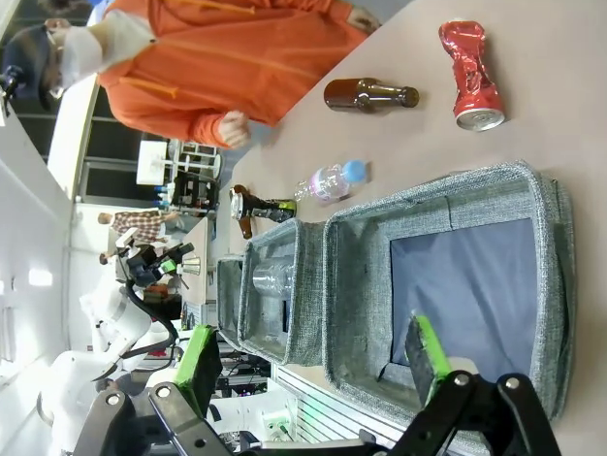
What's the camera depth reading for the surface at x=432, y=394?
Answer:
0.098 m
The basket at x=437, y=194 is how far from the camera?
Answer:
0.308 m
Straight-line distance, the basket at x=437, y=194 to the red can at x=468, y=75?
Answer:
0.130 m
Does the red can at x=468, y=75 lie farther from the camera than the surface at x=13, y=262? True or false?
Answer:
false
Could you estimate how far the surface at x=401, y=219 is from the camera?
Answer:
0.420 m
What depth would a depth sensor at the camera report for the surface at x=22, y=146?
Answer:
2.807 m
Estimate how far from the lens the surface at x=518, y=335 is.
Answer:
0.273 m
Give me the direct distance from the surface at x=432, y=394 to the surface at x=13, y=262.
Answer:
3.828 m
